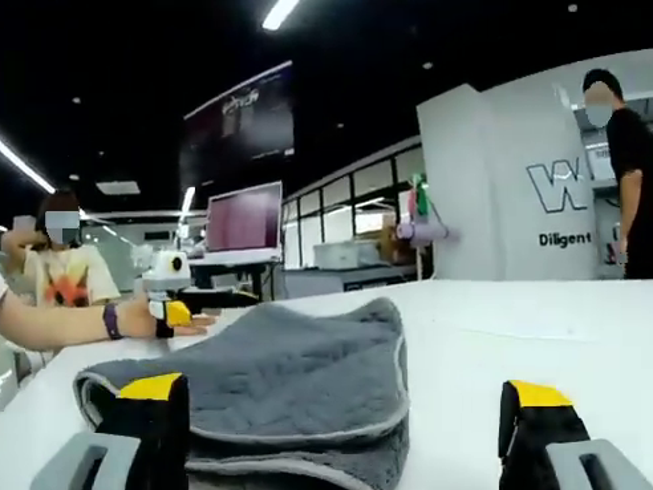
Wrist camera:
Measured from the camera, is the surface at (213,441) farther than the surface at (516,211)? (Y/N) Answer: N
I'm checking: the surface at (303,29) further than 4.1 m from the camera? (Y/N) Answer: N
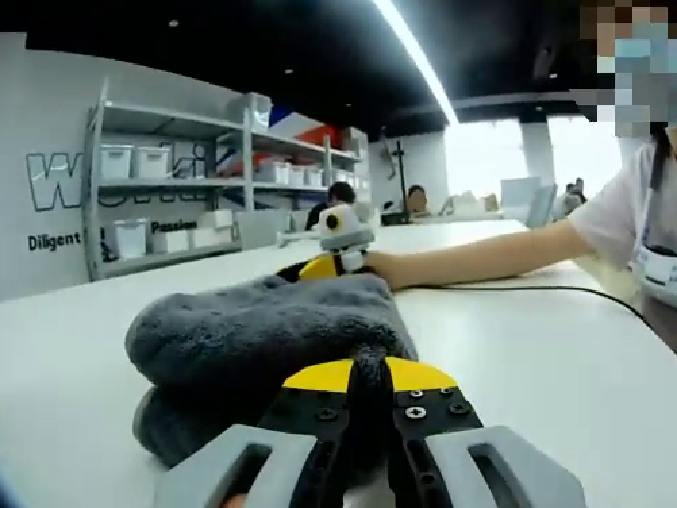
Measured from the camera, is the surface at (445,169) farther than the surface at (530,395)? (Y/N) Answer: Y
I'm checking: the surface at (602,130) further than 1.5 m from the camera? (Y/N) Answer: Y
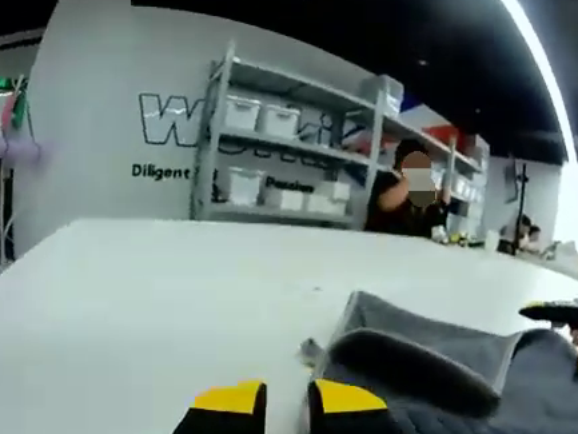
Measured from the camera, is the surface at (357,108) farther than the surface at (184,334)? (Y/N) Answer: Y
I'm checking: the surface at (309,186) further than 1.4 m from the camera? (Y/N) Answer: Y
